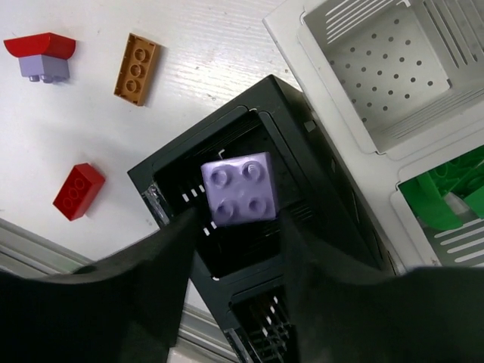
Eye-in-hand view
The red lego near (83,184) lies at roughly 332 millimetres from the camera.
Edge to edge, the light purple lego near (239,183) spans 34 millimetres.
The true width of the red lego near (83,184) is 36 millimetres.
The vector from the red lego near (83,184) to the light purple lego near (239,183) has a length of 258 millimetres.
